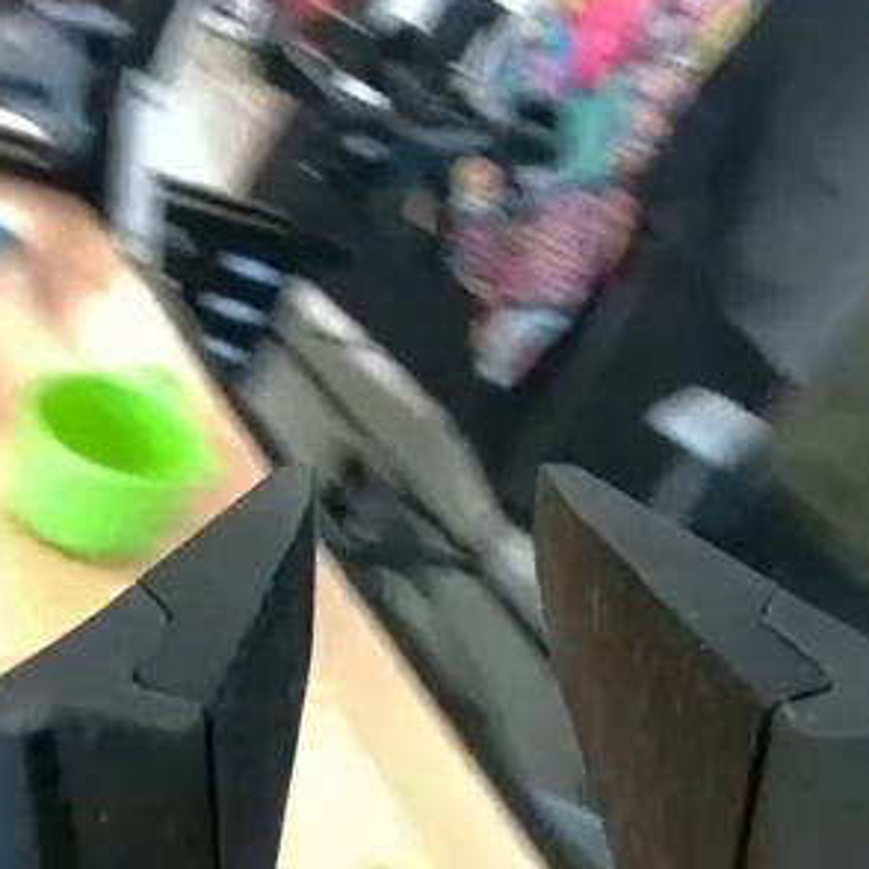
Q: Tell me the width of the green cup at (93, 495) in the real world. Measure in mm. Format: JSON
A: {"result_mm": 81}
